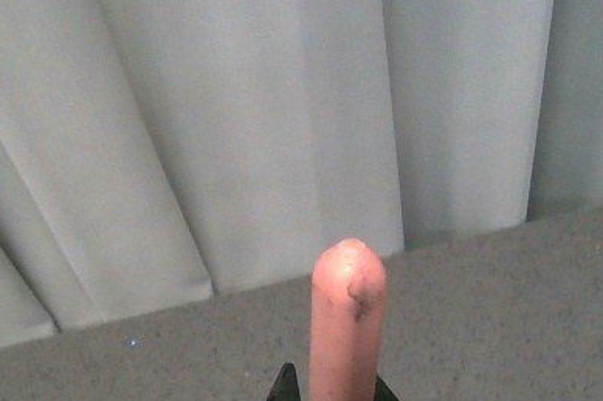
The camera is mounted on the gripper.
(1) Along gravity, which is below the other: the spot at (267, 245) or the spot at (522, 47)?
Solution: It's the spot at (267, 245).
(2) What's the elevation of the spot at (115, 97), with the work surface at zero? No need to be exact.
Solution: It's 21 cm up.
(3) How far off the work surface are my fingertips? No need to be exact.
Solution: The drop is 31 cm.
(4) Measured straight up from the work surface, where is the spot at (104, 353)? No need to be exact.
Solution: It's 0 cm up.
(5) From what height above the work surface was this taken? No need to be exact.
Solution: It's 40 cm up.
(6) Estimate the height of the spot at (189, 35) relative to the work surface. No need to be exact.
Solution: Its height is 22 cm.
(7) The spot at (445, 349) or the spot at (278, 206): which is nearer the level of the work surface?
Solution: It's the spot at (445, 349).
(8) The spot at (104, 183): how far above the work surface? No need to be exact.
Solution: It's 15 cm up.
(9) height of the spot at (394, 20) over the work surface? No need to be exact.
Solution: Its height is 19 cm.
